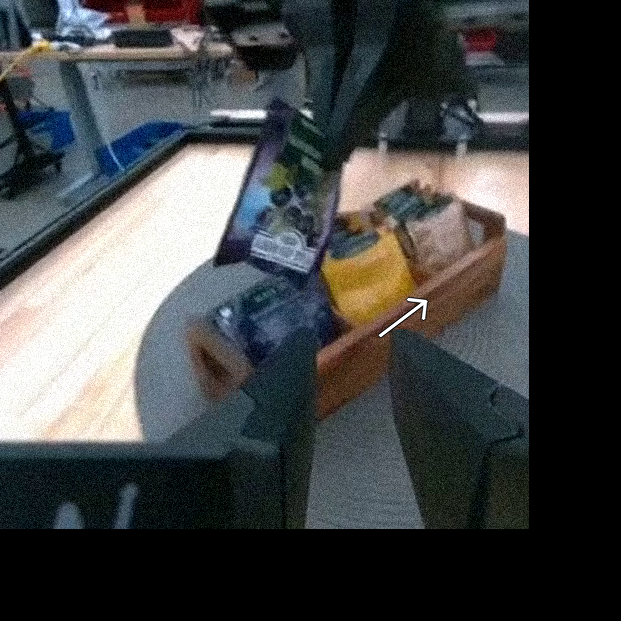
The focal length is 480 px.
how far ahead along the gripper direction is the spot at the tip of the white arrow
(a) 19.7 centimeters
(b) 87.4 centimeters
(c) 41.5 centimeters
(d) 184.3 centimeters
(a) 19.7 centimeters
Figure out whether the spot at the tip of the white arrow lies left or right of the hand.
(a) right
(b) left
(a) right
